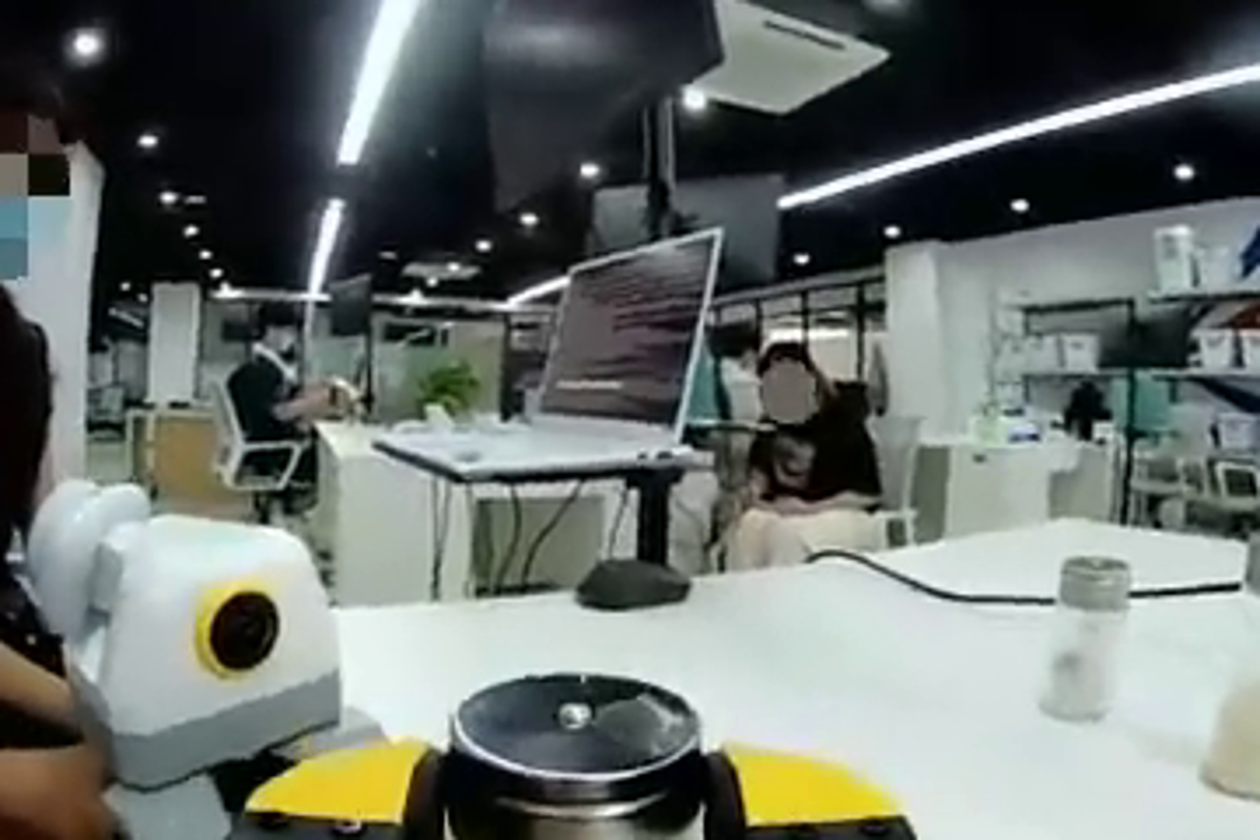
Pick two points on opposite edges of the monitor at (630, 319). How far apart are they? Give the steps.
Real size ≈ 21.4 cm
Edge pixels: (612, 419), (643, 250)
Size in pixels = √((643 − 612)² + (419 − 250)²) = 172 px
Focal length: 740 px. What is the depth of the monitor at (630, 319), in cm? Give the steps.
Distance from the camera = focal length × real size / size in pixels = 740 × 21.4 / 172 = 92.1 cm
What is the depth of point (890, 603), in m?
0.599
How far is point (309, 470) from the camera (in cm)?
343.2
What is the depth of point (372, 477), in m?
2.040
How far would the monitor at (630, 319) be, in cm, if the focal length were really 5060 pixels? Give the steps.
Distance from the camera = focal length × real size / size in pixels = 5060 × 21.4 / 172 = 629.6 cm
